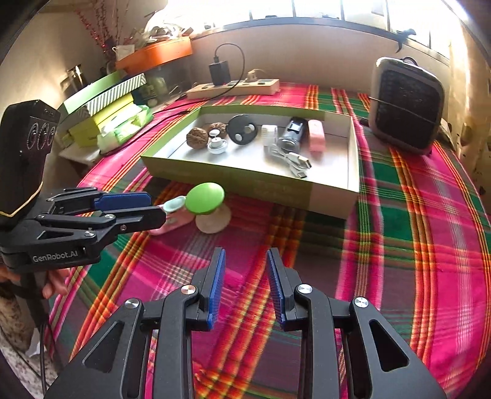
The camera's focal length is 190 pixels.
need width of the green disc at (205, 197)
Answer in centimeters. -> roughly 3.2 cm
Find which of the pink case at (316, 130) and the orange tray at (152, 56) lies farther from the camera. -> the orange tray
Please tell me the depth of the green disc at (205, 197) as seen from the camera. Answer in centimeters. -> roughly 14.6 cm
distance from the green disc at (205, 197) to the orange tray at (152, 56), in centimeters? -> roughly 54.2 cm
